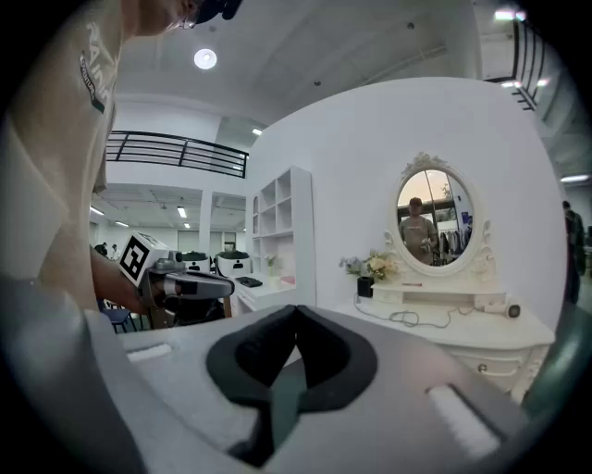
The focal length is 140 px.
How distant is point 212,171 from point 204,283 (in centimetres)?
360.1

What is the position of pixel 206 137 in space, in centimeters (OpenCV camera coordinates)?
(-243.3, -262.5, 295.3)

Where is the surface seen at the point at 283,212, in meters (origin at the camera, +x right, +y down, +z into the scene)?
(-0.152, -0.252, 1.573)

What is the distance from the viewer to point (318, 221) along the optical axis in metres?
1.40

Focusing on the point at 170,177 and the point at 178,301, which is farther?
the point at 170,177

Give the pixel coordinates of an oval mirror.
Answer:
(433, 218)

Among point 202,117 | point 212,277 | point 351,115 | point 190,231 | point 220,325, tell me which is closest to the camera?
point 220,325

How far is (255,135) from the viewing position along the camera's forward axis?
3855mm

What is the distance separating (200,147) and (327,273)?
4.01m

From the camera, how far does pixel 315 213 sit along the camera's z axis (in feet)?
4.70

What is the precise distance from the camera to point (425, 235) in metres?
0.70

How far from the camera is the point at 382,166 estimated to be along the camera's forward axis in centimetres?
90.2

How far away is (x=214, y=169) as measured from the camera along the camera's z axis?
2.94 m

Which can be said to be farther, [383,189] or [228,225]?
[228,225]

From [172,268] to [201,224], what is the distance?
3009 mm

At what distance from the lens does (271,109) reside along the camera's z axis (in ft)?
10.14

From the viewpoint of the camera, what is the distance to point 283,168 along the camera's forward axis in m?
1.99

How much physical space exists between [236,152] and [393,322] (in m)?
4.38
